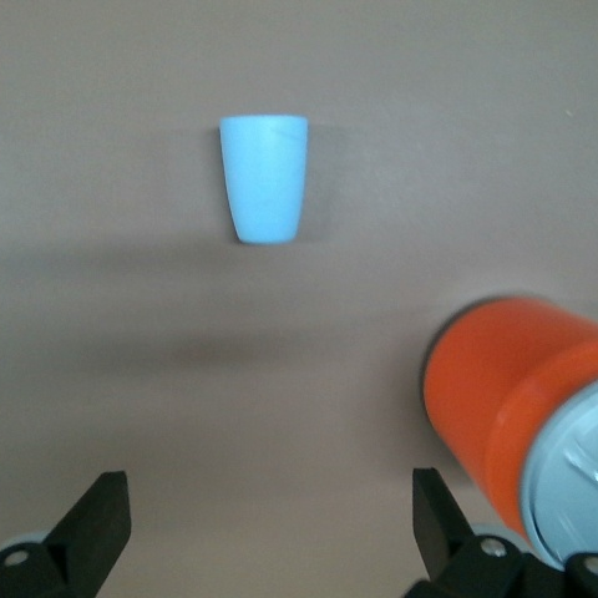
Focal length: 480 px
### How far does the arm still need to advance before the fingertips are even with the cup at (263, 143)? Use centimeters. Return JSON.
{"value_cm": 24.8}

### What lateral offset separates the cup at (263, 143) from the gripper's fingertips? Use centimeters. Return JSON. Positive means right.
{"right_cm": -1.9}

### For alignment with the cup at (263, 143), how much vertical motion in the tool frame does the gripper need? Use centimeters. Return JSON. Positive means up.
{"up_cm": 16.0}

